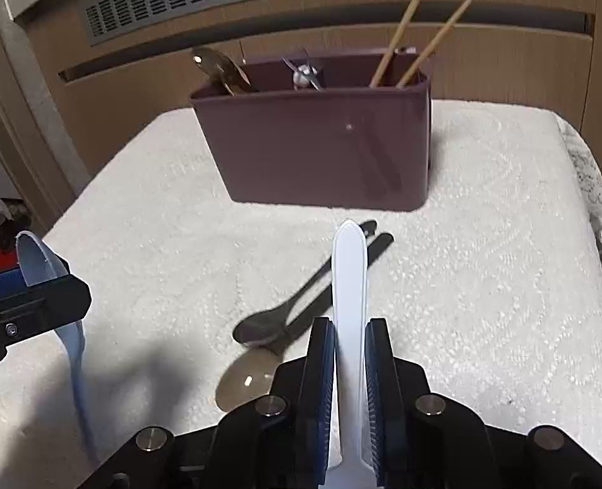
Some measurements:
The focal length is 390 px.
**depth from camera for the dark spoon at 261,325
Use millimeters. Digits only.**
247

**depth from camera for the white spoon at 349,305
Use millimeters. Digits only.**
122

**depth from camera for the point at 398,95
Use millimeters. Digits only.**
227

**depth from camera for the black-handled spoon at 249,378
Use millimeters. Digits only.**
223

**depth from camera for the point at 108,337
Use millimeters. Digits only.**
270

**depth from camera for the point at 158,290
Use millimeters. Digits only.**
295

